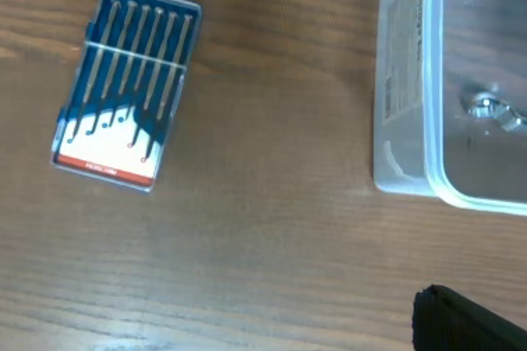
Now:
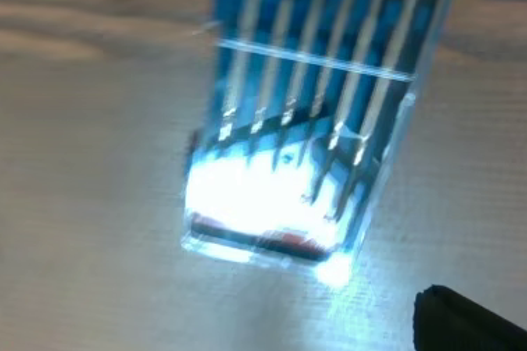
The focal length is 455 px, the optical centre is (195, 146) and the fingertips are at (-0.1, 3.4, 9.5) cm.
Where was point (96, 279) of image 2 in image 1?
out of view
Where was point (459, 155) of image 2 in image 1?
[215, 122]
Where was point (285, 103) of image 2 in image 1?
[120, 83]
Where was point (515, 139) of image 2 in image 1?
[242, 116]
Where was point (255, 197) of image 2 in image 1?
[99, 142]
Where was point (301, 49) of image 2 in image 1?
[130, 54]
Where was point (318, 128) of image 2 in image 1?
[138, 97]
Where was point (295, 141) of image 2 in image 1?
[124, 105]
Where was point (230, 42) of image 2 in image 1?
[94, 44]
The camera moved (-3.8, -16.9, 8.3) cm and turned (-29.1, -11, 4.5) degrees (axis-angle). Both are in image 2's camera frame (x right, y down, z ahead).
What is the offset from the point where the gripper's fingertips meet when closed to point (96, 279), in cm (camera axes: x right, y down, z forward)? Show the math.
Match in image 1: out of view, so can't triangulate
Depth by eye ≈ 22.2 cm
Right of the camera = (x - centre x) · depth / focal length = (96 - 195) · 22.2 / 455 = -4.8 cm
Down from the camera = (y - centre y) · depth / focal length = (279 - 146) · 22.2 / 455 = 6.5 cm
From the fingertips = (right, down, depth) - fingertips = (-4.8, 6.5, 22.2) - (-0.1, 3.4, 9.5) = (-4.7, 3.1, 12.7) cm
Between the fingers? no
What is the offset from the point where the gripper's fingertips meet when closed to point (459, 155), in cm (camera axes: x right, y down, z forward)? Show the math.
Match in image 1: (215, 122)
Lens distortion: small
Without the rotation = (215, 122) rotated by (29.1, 11, -4.5) degrees = (305, -151)
Shift in y = -151 - 155 = -306 px
Pixels from centre = -151 - 146 = -297 px
Depth = (focal length · move down - pixels from centre · move ahead) / shift = (455 · (-16.9) - (-297) · 8.3) / (-306) = (-7689.5 - (-2465.1)) / (-306) = -5224.4 / (-306) = 17.1 cm
Right of the camera = (x - centre x) · depth / focal length = (459 - 195) · 17.1 / 455 = 9.9 cm
Down from the camera = (y - centre y) · depth / focal length = (155 - 146) · 17.1 / 455 = 0.3 cm
From the fingertips = (right, down, depth) - fingertips = (9.9, 0.3, 17.1) - (-0.1, 3.4, 9.5) = (10.0, -3.1, 7.6) cm
Between the fingers? no
